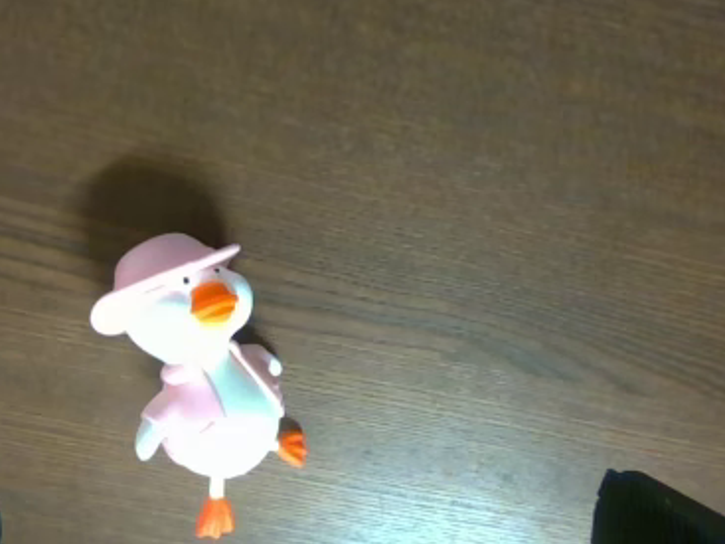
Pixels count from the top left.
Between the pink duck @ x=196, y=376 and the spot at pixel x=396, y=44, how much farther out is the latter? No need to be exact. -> 4 cm.
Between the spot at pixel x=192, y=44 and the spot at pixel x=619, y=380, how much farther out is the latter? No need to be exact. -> 6 cm.
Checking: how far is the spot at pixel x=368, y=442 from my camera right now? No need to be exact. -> 32 cm.
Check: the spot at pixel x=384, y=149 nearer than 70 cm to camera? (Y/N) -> Y.
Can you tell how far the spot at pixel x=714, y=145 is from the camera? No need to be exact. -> 33 cm.
